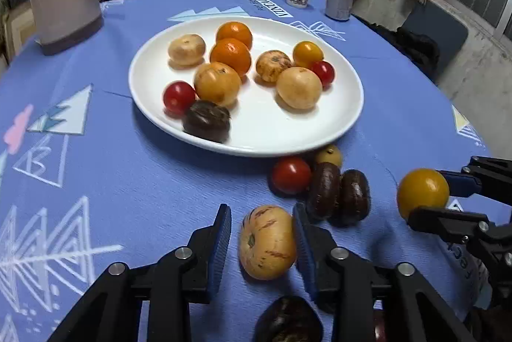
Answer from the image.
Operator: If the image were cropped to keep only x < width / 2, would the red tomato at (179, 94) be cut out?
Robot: no
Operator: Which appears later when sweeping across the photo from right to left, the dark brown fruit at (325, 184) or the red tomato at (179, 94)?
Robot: the red tomato
